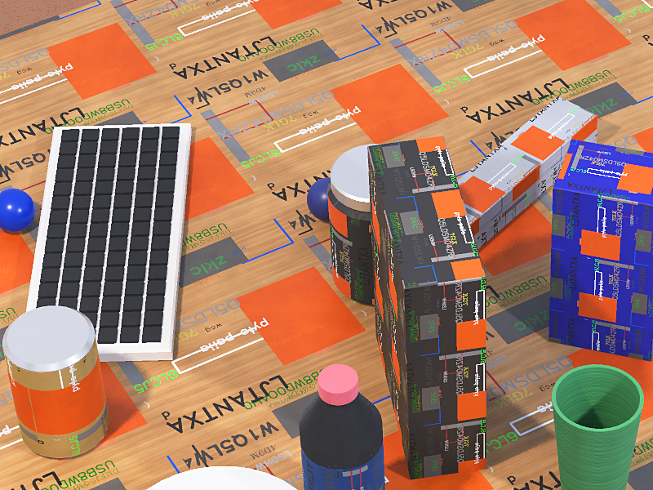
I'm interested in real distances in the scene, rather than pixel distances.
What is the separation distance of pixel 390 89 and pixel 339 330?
12.93 inches

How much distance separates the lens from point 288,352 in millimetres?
1944

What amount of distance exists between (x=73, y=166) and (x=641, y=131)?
53.1 cm

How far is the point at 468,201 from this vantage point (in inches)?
79.37

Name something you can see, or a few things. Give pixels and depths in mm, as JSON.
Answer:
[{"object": "bottle", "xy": [341, 436], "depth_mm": 1700}, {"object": "keyboard", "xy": [115, 233], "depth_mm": 2038}]

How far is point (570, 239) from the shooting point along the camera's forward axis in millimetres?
1850

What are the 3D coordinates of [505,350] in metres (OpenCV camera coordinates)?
(0.152, 0.090, 1.933)

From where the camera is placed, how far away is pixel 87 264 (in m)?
2.011

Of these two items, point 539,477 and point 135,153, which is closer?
point 539,477

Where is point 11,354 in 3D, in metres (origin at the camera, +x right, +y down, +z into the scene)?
(-0.249, 0.087, 1.804)

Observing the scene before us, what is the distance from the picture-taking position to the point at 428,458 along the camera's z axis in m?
1.818

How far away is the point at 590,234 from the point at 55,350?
439 mm

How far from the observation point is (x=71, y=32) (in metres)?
2.286

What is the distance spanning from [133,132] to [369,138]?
0.222m

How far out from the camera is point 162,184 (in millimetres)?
2085

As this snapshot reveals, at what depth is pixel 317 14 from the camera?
7.507ft

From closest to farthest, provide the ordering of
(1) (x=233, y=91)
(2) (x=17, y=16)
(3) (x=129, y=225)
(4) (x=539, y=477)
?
(4) (x=539, y=477) → (3) (x=129, y=225) → (1) (x=233, y=91) → (2) (x=17, y=16)

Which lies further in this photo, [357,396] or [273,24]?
[273,24]
